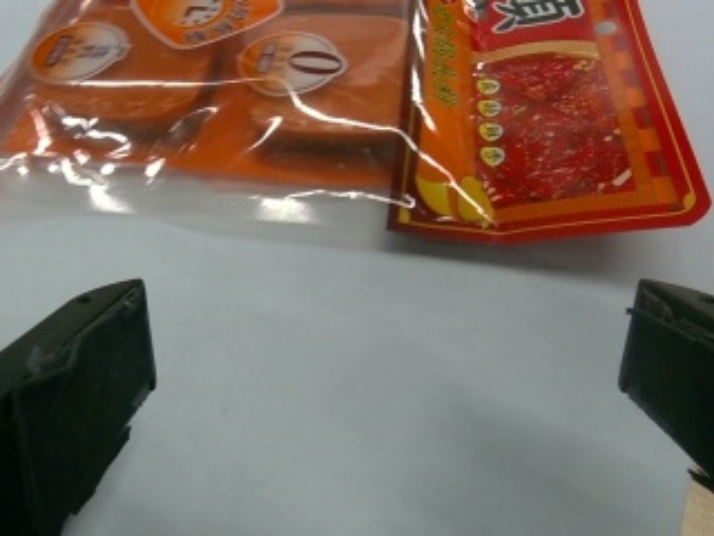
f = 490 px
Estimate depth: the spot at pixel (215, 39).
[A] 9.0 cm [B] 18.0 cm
[B] 18.0 cm

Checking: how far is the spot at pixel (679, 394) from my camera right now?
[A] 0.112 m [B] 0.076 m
[B] 0.076 m

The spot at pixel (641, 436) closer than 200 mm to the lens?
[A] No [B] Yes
[B] Yes

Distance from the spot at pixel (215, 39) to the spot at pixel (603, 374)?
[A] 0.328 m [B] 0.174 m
[B] 0.174 m

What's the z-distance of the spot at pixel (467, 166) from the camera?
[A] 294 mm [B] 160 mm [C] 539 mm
[B] 160 mm

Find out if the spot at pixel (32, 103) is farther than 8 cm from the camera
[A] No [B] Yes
[B] Yes

